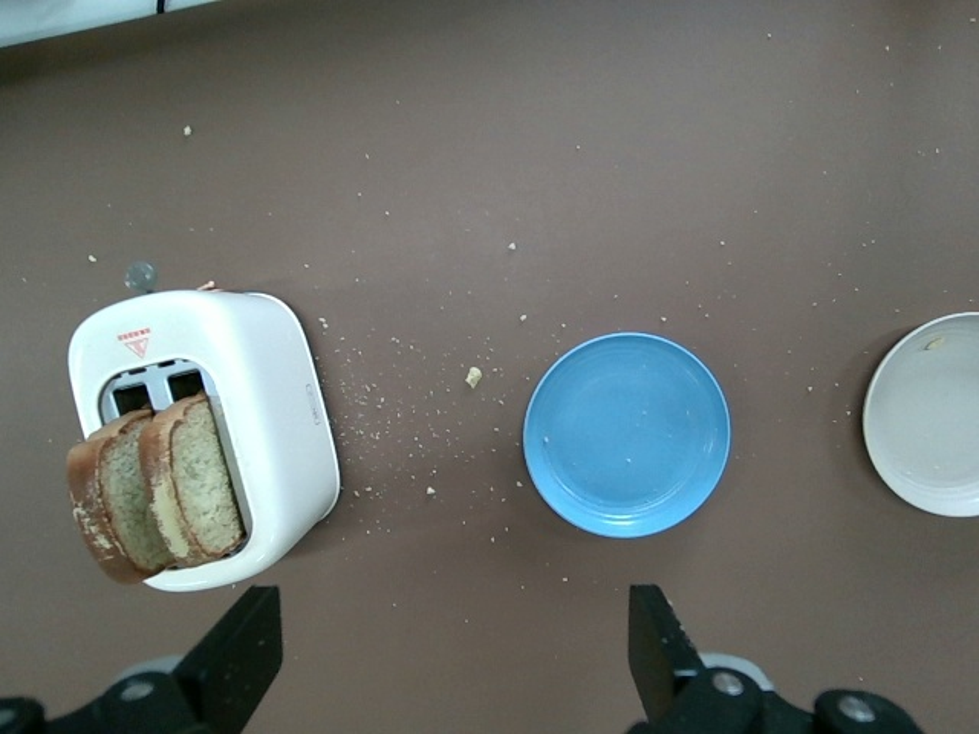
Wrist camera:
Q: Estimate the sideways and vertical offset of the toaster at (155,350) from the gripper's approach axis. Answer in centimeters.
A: Left: 23.2 centimeters, up: 5.6 centimeters.
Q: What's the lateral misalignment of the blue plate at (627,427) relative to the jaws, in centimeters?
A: Right: 14.0 centimeters.
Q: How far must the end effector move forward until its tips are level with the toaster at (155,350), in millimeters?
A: Approx. 261 millimeters.
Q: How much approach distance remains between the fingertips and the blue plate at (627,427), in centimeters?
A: Approx. 41.5 centimeters.
